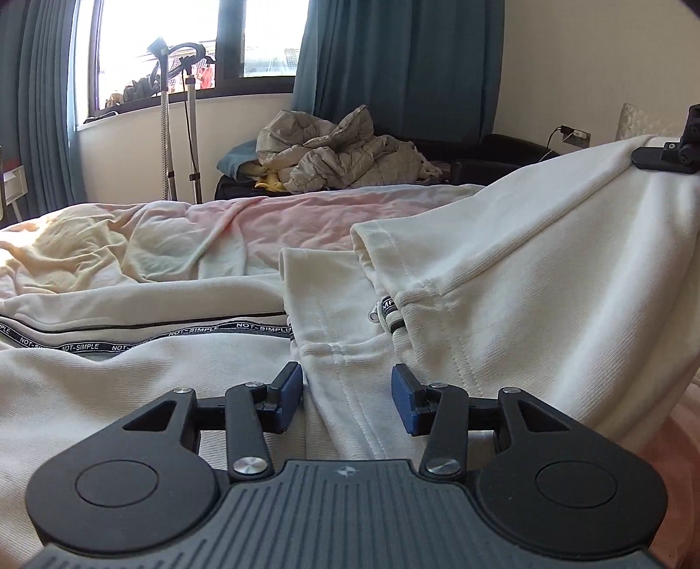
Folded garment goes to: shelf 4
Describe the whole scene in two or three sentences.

This is a bedroom seen from a gripper's camera, with white clothing lying on a bed covered in a pastel pink and yellow sheet. A dark device at the right edge is at the raised part of the cloth. Behind the bed are a crumpled grey heap on dark furniture, metal poles on a stand, blue curtains and a bright window.

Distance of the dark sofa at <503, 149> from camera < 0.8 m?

No.

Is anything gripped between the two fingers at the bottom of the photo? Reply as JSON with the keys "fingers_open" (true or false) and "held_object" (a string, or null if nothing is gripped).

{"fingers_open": true, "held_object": null}

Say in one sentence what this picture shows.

A dark gripper faces a white garment spread on a bed, with a sunlit window in the background.

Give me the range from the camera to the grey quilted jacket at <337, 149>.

1.20 m.

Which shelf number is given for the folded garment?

The folded garment goes to shelf 4.

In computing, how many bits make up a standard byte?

Eight bits

